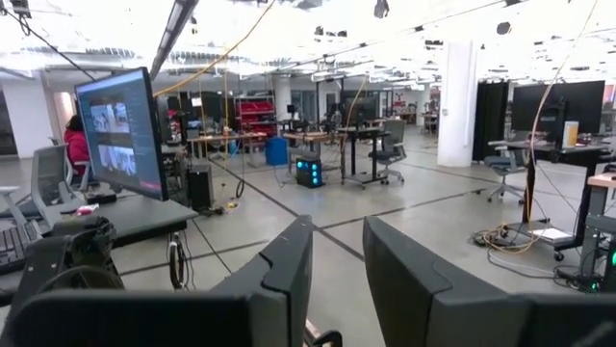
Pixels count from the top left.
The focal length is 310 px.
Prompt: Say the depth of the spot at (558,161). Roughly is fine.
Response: 2.6 m.

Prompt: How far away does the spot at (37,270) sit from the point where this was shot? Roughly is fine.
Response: 0.4 m.

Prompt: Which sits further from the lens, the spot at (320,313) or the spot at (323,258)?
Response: The spot at (323,258).

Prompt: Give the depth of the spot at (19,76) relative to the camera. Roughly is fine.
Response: 4.6 m.

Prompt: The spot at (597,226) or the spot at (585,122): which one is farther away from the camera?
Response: The spot at (585,122).

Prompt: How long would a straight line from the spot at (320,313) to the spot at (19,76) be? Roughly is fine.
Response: 5.6 m.

